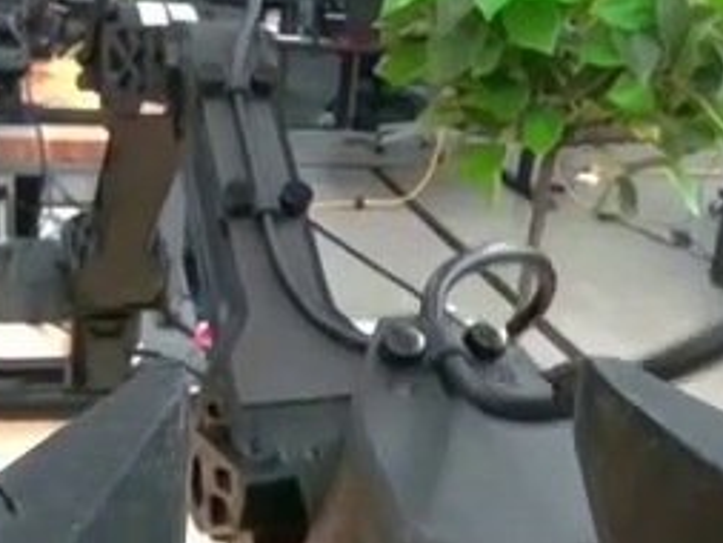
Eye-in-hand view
Query: What is the depth value of point (258, 341), in mm?
Result: 315 millimetres
Query: Straight-line distance, point (655, 147) to point (472, 221), in mm?
Result: 3628 millimetres
Query: Please report the distance between the lens and point (655, 147). Give it in mm.
Result: 485 millimetres
Query: Say the depth of point (472, 221). Give it in mm.
Result: 4095 millimetres
Query: Next: point (78, 295) or point (364, 395), which is closer to the camera?
Result: point (364, 395)
Query: Range to point (592, 1), in mm?
Result: 421 millimetres
Query: What depth does the camera see point (661, 7) at, in mm?
Result: 421 millimetres
Query: How far apart are point (364, 395) and point (661, 7) in real space, point to point, in mm?
Result: 280 millimetres
